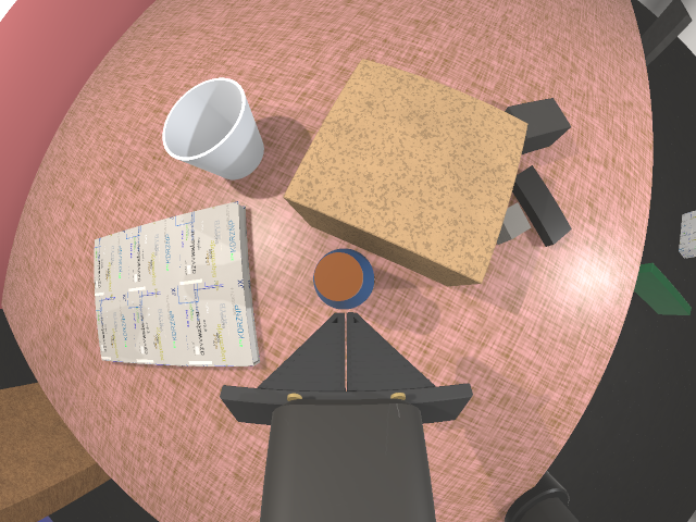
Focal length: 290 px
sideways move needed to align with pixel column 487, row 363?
14.2 centimetres to the right

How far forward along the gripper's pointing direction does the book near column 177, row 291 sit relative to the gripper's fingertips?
11.0 centimetres

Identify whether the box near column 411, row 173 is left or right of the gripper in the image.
Right

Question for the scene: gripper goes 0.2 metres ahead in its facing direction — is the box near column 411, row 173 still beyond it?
Nope

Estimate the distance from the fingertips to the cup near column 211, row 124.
27.1 centimetres

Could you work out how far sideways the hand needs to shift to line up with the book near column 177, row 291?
18.1 centimetres to the left

